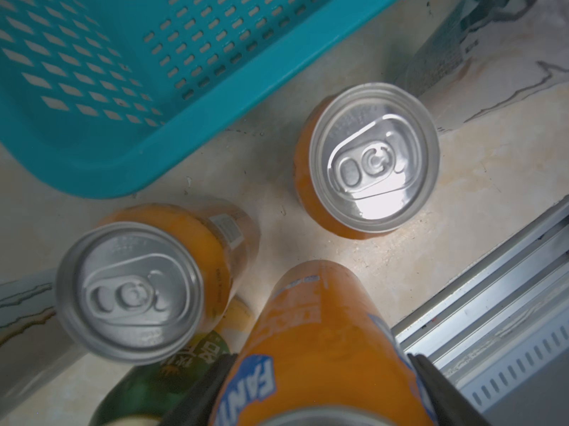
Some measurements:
> What's the depth to point (x=54, y=342) (inches)? Just the number.
5.2
> Work out how far the marble-patterned tabletop near (x=445, y=221) is from the camera's viewpoint. (Unit: inches) Just the number.
8.0
> which one closer to camera, point (x=169, y=67) or point (x=491, y=28)?
point (x=491, y=28)
